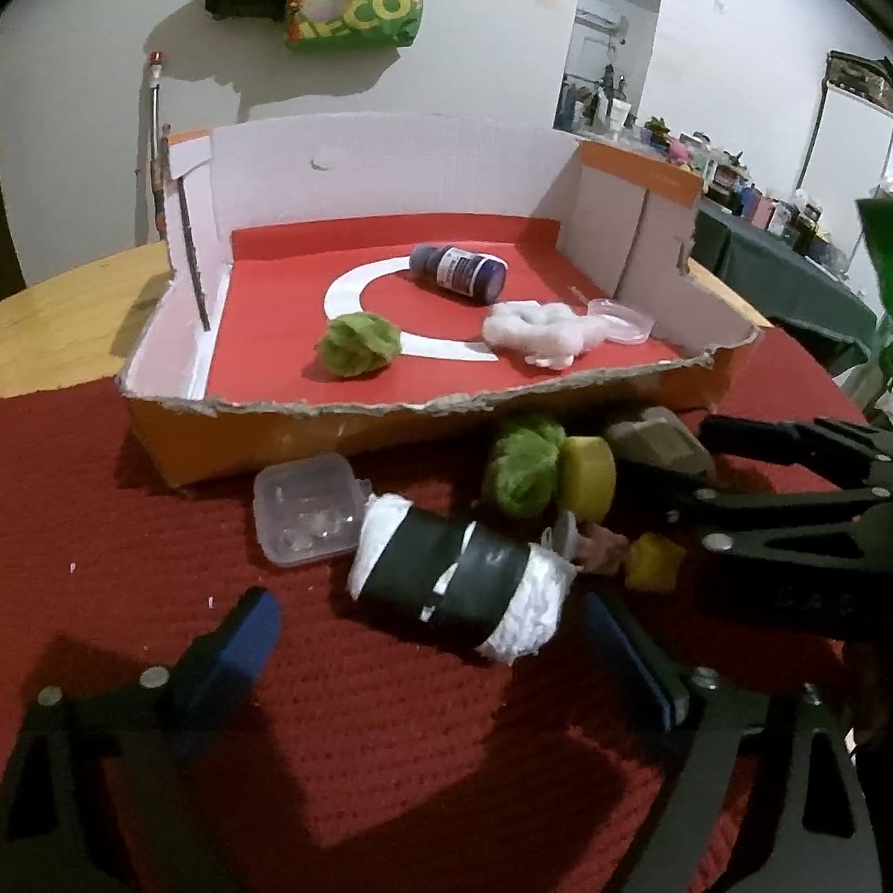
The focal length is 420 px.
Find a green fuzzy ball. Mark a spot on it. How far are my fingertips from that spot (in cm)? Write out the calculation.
Where the fingertips would meet: at (429, 586), depth ≈ 13.1 cm
Green fuzzy ball: at (358, 342), depth ≈ 15.7 cm
Ahead = object depth - fingertip depth = 15.7 - 13.1 = 2.6 cm
Right of the fingertips ≈ -2.8 cm
Down from the fingertips ≈ -8.7 cm
Straight-line distance = √(ahead² + right² + down²) = √(2.6² + (-2.8)² + (-8.7)²) = 9.5 cm
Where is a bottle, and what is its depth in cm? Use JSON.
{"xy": [469, 274], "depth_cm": 22.2}
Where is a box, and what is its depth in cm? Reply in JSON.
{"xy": [309, 212], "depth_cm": 24.3}
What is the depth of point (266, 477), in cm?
13.0
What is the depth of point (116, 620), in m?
0.104
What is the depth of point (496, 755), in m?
0.095
